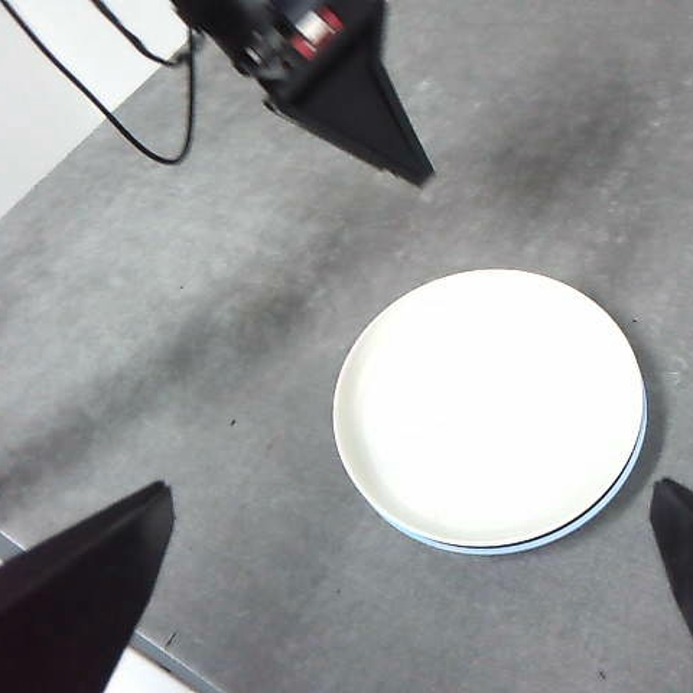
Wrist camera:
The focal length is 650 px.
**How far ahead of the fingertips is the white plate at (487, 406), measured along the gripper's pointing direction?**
301 millimetres

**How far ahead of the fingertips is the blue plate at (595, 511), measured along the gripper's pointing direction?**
217 millimetres

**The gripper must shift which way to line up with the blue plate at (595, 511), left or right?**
right

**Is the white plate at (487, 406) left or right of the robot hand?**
right

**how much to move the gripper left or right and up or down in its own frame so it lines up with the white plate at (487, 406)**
52 millimetres right; 132 millimetres down

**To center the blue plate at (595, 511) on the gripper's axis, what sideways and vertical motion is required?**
107 millimetres right; 158 millimetres down

